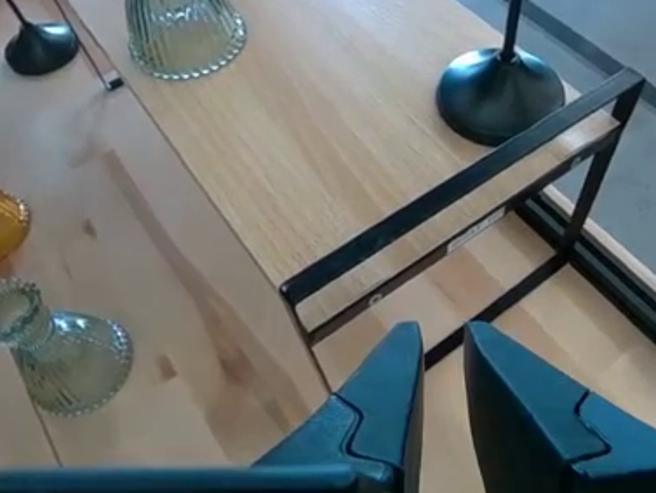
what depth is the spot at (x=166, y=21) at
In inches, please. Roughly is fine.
Somewhere near 13 in.
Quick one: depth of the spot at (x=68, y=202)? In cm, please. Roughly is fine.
Depth: 50 cm.
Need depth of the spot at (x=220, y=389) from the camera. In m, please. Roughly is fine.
I'd say 0.39 m.
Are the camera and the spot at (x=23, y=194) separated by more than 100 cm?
no
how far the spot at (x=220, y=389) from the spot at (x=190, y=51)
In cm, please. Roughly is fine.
Estimated: 21 cm.
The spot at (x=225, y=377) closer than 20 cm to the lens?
no
